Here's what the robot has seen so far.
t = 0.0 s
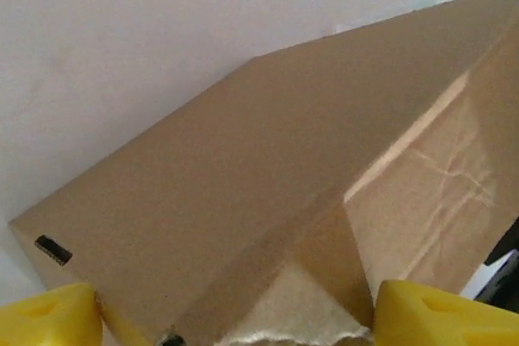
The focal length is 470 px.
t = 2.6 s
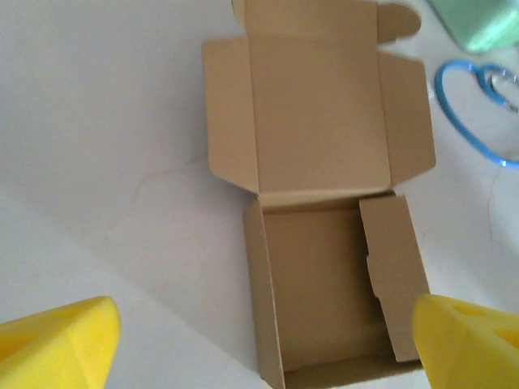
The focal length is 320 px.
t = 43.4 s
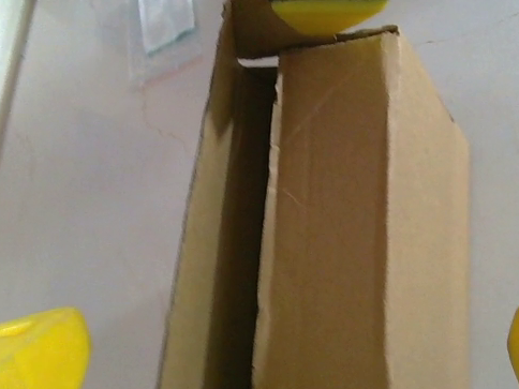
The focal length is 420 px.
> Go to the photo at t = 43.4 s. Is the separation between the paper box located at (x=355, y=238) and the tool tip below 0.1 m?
Yes
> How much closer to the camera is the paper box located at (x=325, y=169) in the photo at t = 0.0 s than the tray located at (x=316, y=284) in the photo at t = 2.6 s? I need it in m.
0.22
